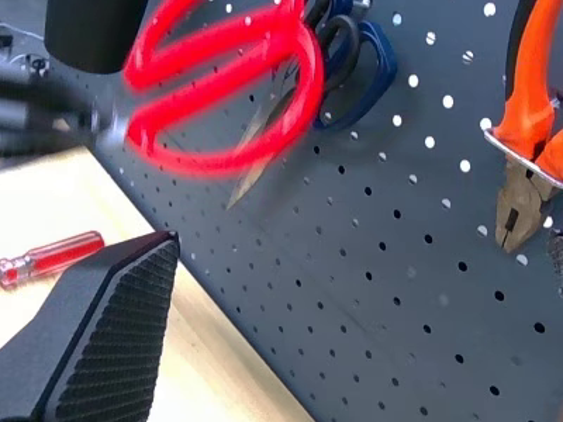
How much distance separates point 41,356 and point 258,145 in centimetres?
17.3

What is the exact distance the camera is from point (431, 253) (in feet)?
0.972

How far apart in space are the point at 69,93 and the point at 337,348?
0.236m

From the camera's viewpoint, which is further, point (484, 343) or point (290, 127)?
point (484, 343)

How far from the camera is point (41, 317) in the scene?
0.236 feet

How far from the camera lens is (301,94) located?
0.220m

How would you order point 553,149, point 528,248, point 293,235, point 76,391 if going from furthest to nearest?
1. point 293,235
2. point 528,248
3. point 553,149
4. point 76,391

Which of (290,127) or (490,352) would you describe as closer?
(290,127)

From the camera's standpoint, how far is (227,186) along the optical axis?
0.430 metres

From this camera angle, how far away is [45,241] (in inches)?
19.23

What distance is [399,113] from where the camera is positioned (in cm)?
28.9

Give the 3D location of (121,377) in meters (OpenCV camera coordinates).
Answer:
(-0.022, 0.023, 0.077)

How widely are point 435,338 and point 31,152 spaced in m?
0.225

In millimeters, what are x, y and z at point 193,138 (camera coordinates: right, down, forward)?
(-71, -59, 453)

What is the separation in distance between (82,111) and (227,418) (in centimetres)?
24.8

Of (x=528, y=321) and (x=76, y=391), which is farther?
(x=528, y=321)

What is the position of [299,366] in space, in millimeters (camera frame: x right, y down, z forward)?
(13, 114, 407)

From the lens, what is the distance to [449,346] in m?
0.302

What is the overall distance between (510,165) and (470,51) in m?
0.062

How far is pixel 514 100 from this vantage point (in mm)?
207

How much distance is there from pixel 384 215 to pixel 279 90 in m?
0.097

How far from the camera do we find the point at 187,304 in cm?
46.7

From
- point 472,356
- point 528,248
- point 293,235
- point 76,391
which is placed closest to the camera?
point 76,391
